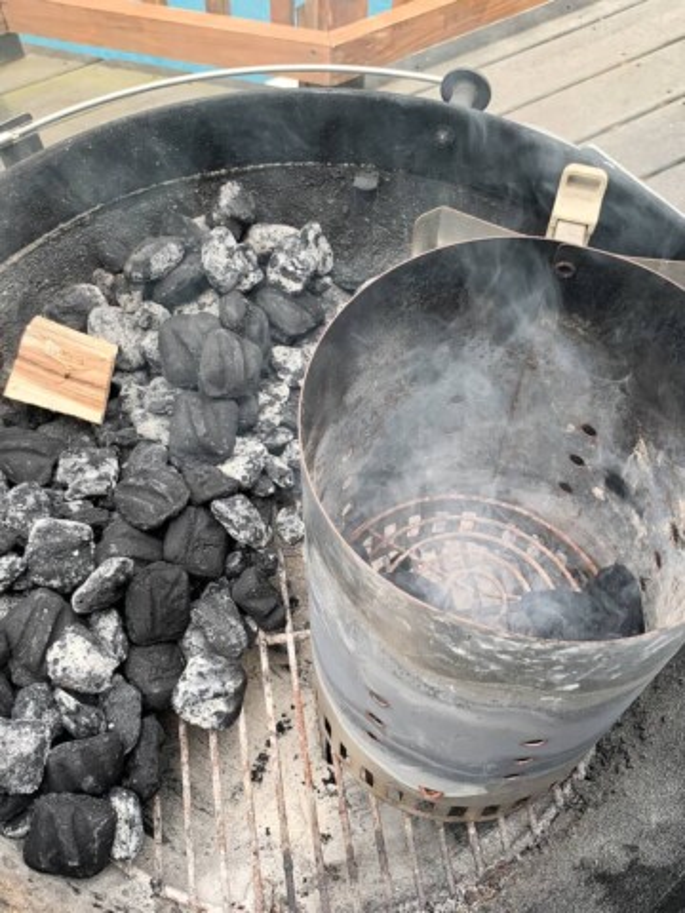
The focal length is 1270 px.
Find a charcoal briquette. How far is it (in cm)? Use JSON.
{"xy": [71, 835], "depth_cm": 69.9}
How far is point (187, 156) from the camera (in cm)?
94.4
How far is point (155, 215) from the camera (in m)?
0.962
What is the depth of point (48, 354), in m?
0.867
